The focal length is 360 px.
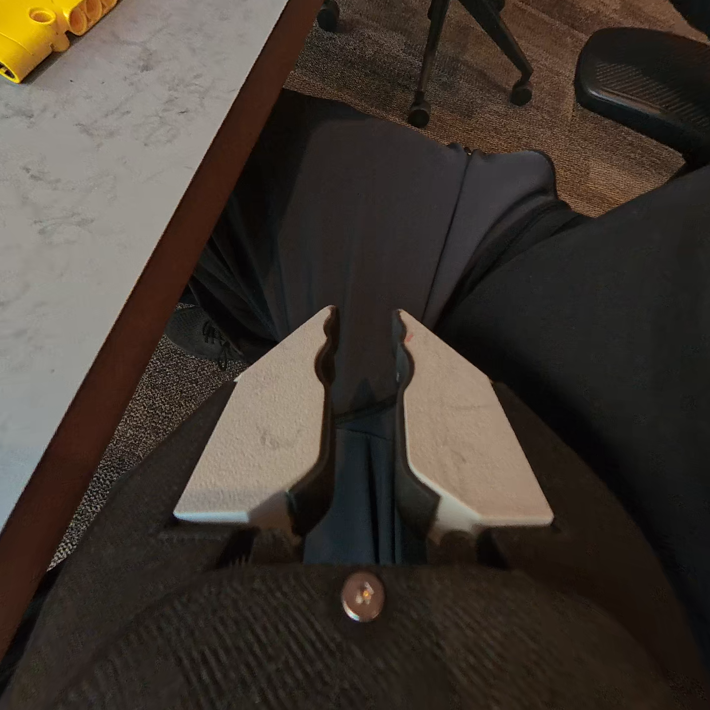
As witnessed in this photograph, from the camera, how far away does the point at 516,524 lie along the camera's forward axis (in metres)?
0.062

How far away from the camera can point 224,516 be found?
65mm

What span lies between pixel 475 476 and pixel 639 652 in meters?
0.031

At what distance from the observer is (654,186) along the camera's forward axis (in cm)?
115.3

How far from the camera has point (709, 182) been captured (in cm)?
13.8

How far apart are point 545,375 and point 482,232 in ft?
0.421

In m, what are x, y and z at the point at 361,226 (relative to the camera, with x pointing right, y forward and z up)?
(0.006, 0.232, 0.085)

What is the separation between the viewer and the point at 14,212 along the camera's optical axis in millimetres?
102

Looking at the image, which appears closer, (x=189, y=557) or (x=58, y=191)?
(x=189, y=557)

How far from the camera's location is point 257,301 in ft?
0.822

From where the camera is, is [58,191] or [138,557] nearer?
[138,557]

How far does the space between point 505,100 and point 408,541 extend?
1378 mm

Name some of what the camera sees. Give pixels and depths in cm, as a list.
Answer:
- armrest [652, 90]: 23.8 cm

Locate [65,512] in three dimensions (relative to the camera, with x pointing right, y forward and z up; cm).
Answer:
(-7.7, 10.1, -4.2)

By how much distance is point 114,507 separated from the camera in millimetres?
67

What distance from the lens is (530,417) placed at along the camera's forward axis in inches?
3.25

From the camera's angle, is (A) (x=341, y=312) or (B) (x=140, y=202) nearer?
(B) (x=140, y=202)

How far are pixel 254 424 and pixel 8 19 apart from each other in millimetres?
140
